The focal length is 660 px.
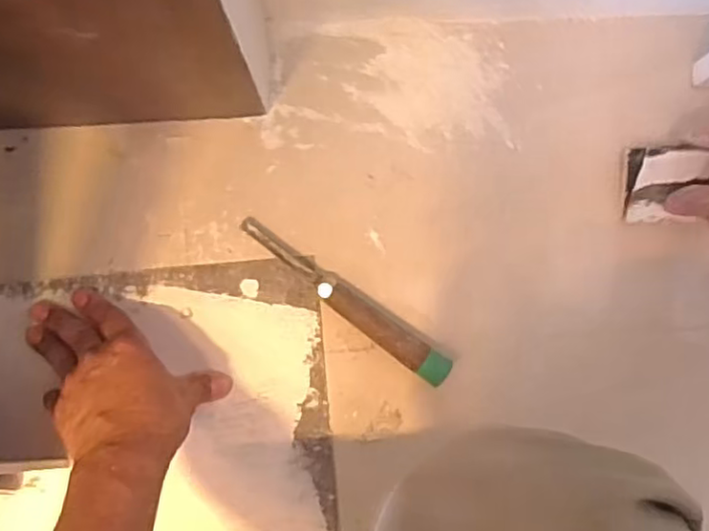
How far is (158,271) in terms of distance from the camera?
53.2cm

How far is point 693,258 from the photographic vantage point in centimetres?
55.8

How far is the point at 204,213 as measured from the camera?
1.753 feet

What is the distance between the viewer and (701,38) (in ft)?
1.827

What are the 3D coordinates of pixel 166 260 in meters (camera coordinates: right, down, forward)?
(-0.151, -0.004, 0.533)

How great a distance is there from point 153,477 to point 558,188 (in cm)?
38.0

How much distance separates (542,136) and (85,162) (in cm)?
37.0

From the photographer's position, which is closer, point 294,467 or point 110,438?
point 110,438

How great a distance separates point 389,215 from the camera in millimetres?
542

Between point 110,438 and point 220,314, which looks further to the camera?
point 220,314

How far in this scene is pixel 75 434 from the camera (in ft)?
1.423

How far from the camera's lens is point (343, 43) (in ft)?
1.768

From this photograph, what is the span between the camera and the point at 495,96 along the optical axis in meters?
0.542

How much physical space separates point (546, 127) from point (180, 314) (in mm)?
335

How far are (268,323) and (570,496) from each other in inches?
14.05

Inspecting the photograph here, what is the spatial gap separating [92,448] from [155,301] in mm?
141

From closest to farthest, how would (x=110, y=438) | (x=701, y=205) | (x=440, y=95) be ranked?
(x=110, y=438) < (x=701, y=205) < (x=440, y=95)

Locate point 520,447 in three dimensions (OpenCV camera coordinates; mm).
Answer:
(60, 66, 239)

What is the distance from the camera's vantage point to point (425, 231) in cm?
54.4

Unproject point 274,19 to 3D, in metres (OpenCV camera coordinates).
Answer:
(-0.062, -0.192, 0.517)

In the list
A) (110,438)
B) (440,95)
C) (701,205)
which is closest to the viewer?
(110,438)

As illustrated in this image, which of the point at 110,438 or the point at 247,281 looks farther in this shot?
the point at 247,281

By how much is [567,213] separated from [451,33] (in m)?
0.175
